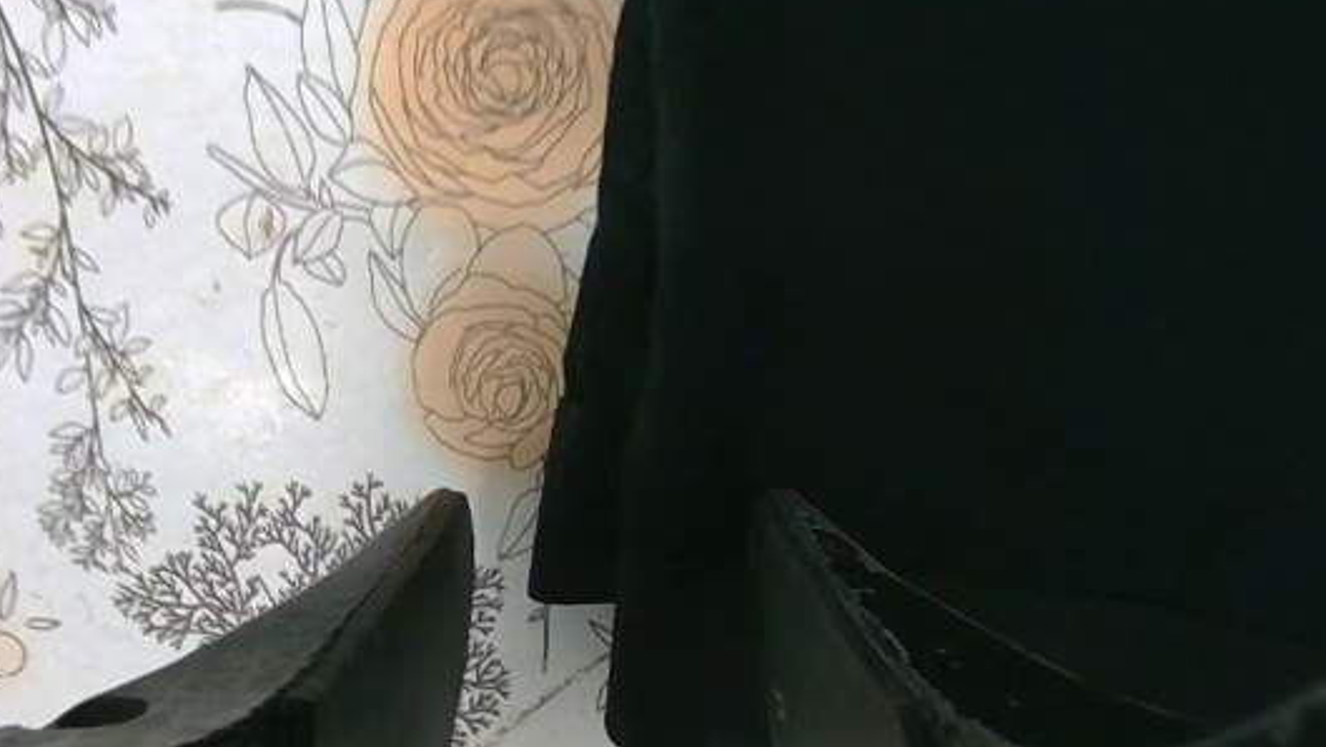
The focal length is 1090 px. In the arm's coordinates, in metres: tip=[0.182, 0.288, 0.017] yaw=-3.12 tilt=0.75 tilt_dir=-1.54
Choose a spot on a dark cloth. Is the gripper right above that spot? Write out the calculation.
Dark cloth: pixel (1131, 244)
Where the gripper would land: (609, 503)
Gap right in the image ≈ 0.072 m
Gap up in the image ≈ 0.035 m
Image right, in the arm's axes = (cos(yaw), sin(yaw)) = (cos(-3.12), sin(-3.12)) = (-1.000, -0.022)
Image up, in the arm's axes = (-sin(yaw), cos(yaw)) = (0.022, -1.000)
Move = gap right × image right + gap up × image up = 0.072 × (-1.000, -0.022) + 0.035 × (0.022, -1.000) = (-0.071, -0.037) m
Goal = tip + move = (0.182, 0.288) + (-0.071, -0.037) = (0.111, 0.251) m
Length of the move = √((-0.071)² + (-0.037)²) = 0.080 m
Lined up (within 0.02 m)? 0.080 ≥ 0.02, so no
